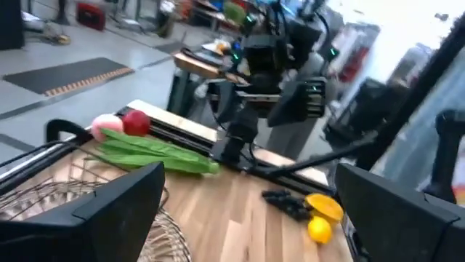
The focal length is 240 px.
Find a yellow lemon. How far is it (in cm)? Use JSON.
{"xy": [320, 231], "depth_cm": 57.2}
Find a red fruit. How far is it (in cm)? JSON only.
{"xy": [136, 120], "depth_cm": 65.9}
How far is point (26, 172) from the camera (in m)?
0.46
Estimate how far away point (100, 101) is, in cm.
243.0
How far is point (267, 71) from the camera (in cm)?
39.0
